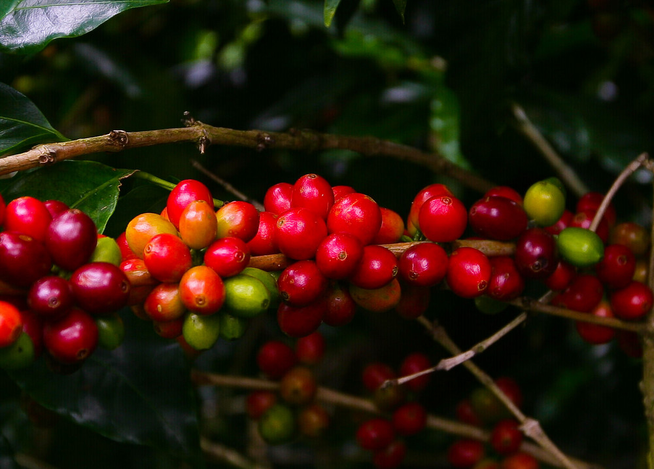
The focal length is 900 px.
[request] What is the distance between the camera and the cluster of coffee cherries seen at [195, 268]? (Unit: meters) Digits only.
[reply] 0.231
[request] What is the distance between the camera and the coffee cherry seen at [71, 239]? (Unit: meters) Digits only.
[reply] 0.218
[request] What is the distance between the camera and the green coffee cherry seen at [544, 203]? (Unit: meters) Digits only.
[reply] 0.266
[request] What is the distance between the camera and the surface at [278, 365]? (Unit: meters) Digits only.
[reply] 0.349
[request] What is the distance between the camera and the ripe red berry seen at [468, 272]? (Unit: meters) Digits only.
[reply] 0.249
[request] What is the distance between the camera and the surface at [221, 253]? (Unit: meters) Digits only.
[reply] 0.232
